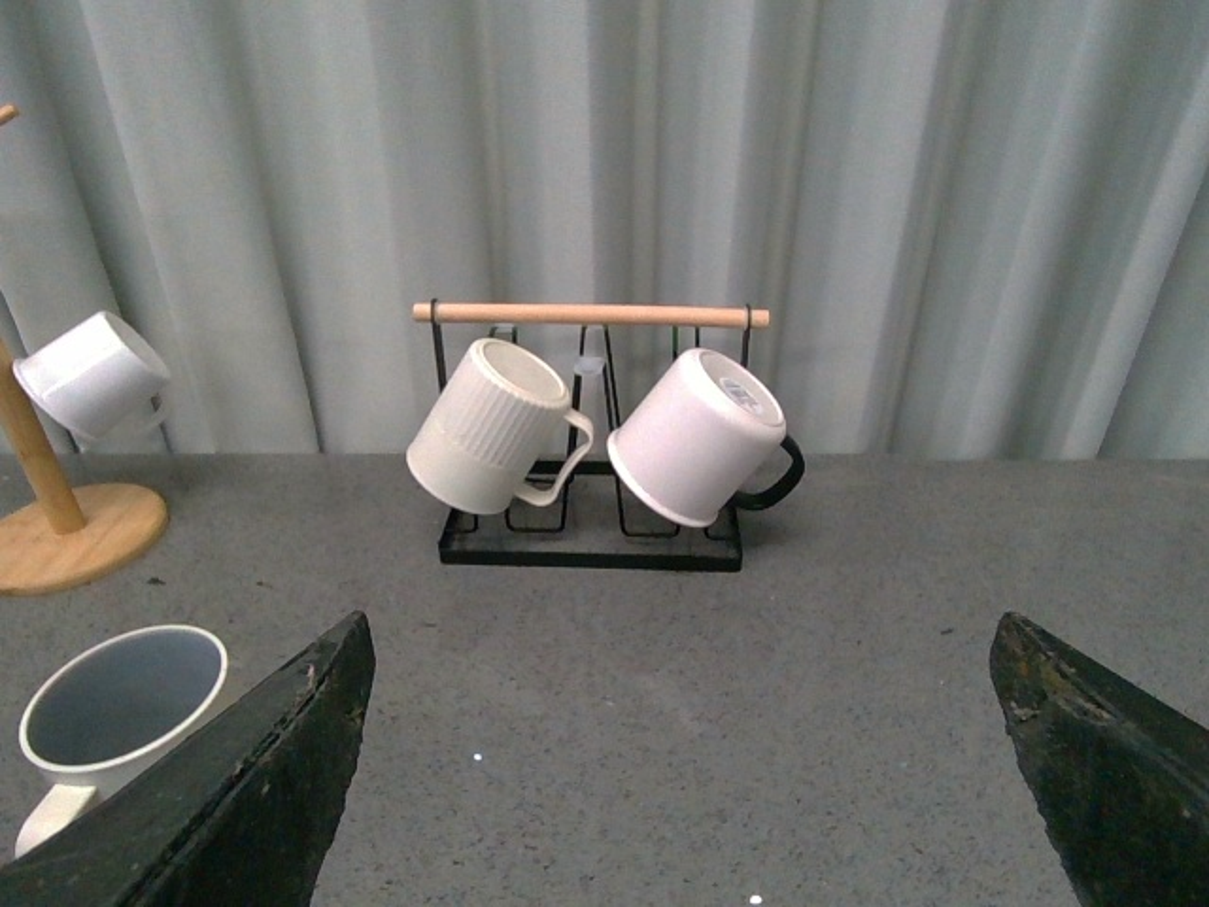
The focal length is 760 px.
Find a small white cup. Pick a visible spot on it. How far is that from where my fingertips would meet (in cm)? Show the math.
Where the fingertips would meet: pixel (665, 631), depth ~ 10.0 cm
Small white cup: pixel (707, 424), depth ~ 46.5 cm
Forward = object depth - fingertip depth = 46.5 - 10.0 = 36.5 cm
Right of the fingertips ~ 5.4 cm
Down from the fingertips ~ -4.6 cm
Straight-line distance = sqrt(forward**2 + right**2 + down**2) = sqrt(36.5**2 + 5.4**2 + (-4.6)**2) = 37.2 cm
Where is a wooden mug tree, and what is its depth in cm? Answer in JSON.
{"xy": [72, 537], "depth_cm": 57.4}
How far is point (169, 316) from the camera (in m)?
0.638
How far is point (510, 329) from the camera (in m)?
0.571
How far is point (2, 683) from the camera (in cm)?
46.3
